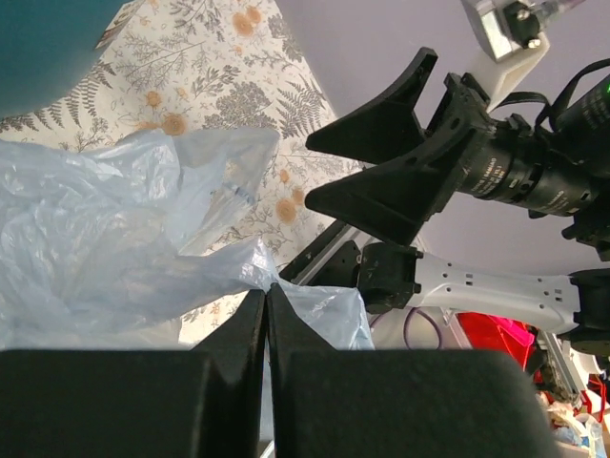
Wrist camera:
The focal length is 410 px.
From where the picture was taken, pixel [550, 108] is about 30.1 centimeters away.
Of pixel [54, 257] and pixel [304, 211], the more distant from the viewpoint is pixel [304, 211].
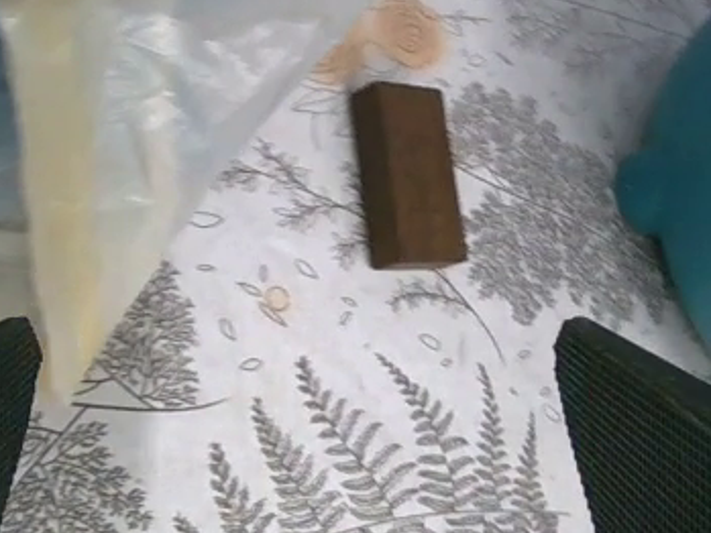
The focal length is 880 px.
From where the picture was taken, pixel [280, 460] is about 25.0 centimeters away.
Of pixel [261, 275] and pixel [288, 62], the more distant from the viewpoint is pixel [261, 275].
